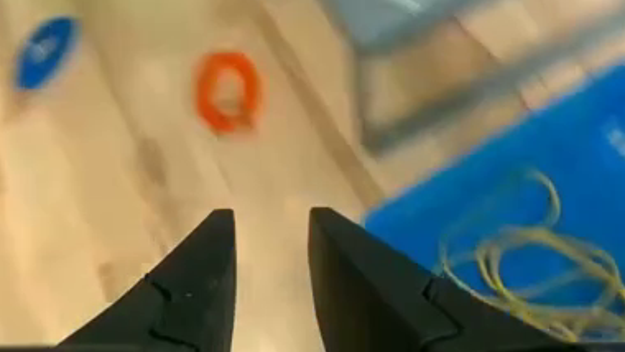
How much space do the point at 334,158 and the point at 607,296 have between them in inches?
6.01

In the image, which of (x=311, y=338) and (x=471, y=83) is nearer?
(x=311, y=338)

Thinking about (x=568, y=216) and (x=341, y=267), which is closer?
(x=341, y=267)

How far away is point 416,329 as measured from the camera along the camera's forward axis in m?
0.064

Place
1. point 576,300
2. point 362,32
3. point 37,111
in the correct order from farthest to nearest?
point 37,111
point 576,300
point 362,32

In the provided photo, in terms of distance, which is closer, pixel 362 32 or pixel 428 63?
pixel 362 32

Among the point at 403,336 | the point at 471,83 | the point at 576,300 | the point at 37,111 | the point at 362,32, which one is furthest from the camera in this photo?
the point at 37,111

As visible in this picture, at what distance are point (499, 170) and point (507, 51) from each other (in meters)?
0.084

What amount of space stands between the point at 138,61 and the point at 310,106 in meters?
0.127

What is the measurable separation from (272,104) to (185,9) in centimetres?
10.1

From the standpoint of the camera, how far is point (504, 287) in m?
0.296

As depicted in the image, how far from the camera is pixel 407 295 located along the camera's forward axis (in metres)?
0.073

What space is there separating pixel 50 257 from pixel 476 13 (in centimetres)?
31.0

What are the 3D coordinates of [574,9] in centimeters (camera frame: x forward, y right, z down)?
(33.5, 15.2, -9.9)

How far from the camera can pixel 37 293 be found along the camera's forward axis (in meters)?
0.326

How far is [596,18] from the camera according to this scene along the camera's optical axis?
1.089 ft

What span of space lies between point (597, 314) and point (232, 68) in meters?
0.242

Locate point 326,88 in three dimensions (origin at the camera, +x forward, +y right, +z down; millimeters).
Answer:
(340, 8, -56)

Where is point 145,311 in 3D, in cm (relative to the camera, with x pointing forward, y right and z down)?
(6.4, -2.0, 1.6)

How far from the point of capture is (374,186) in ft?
1.052

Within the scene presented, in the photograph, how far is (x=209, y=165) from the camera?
1.101ft

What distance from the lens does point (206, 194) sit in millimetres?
331

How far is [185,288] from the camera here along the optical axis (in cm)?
7.0
